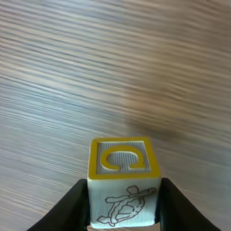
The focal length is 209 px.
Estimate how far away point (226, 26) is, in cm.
9.1
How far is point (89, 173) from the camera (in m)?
0.084
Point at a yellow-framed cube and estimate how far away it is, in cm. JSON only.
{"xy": [124, 163], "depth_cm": 8.9}
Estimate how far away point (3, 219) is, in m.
0.237
